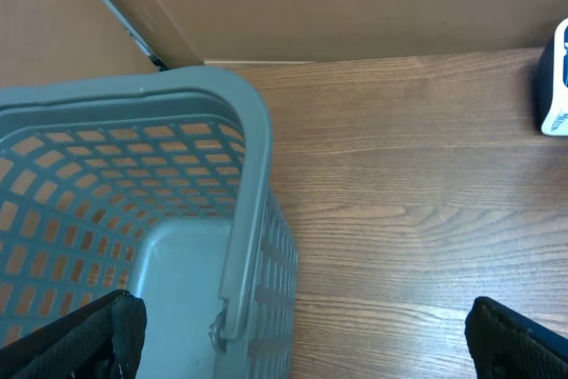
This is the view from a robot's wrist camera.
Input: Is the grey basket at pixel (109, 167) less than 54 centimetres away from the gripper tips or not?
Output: Yep.
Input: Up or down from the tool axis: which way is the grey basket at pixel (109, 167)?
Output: Down.
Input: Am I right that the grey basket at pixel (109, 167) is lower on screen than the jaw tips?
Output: Nope.
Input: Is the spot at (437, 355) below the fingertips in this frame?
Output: Yep.
